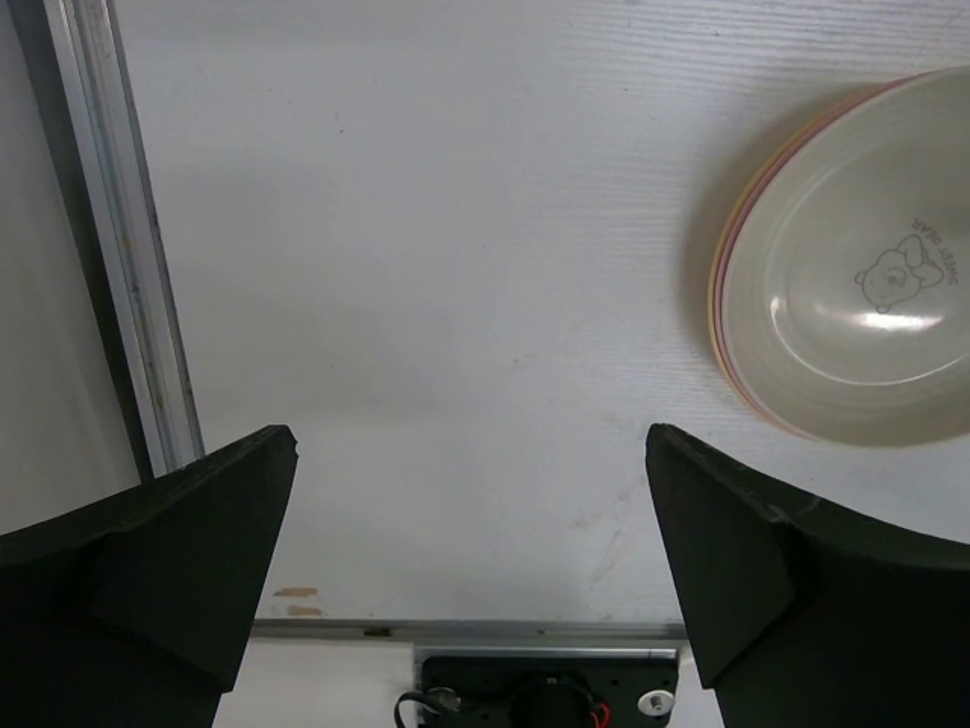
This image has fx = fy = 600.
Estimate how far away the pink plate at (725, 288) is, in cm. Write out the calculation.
Physical size ~ 17.8 cm
Opposite edges: (839, 114), (839, 442)
Size in pixels = 442 - 114 = 328 px
Depth = focal length * physical size / size in pixels = 600 * 17.8 / 328 = 32.6 cm
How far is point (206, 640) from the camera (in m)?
0.106
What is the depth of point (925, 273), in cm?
31.5
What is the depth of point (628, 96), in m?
0.296
